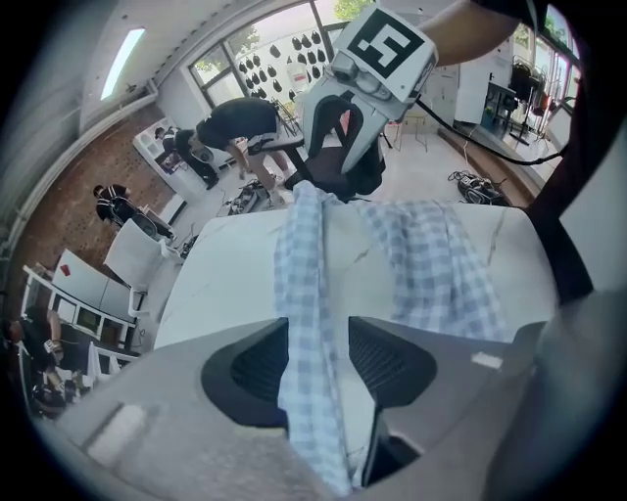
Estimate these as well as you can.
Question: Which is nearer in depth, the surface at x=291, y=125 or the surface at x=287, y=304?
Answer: surface at x=287, y=304

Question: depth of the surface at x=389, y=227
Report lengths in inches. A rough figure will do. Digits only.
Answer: 7

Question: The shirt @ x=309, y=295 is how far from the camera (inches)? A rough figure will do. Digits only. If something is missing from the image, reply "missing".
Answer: 7

